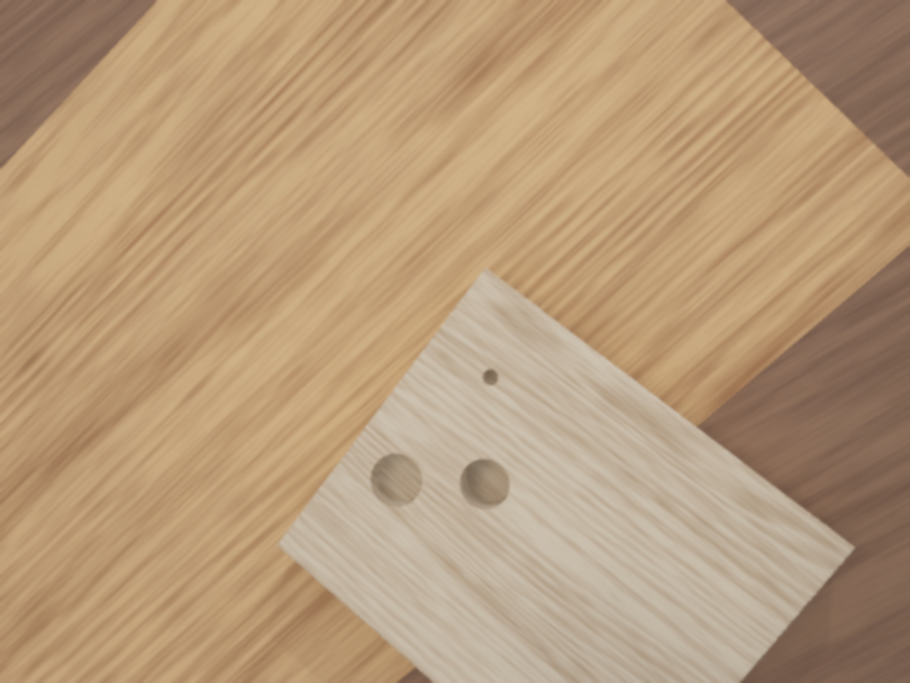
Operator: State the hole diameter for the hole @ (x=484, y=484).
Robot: 17 mm
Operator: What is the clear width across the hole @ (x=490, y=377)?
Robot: 6 mm
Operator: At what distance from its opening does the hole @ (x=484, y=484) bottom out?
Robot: 14 mm
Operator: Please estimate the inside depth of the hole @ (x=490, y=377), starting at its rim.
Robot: 5 mm
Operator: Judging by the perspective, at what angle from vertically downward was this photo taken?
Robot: 11°
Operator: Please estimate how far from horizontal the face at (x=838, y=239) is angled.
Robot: 0°
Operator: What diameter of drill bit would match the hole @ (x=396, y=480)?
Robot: 18 mm
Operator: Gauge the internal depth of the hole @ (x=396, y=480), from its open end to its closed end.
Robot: 10 mm
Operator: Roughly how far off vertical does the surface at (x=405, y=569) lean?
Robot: 90°
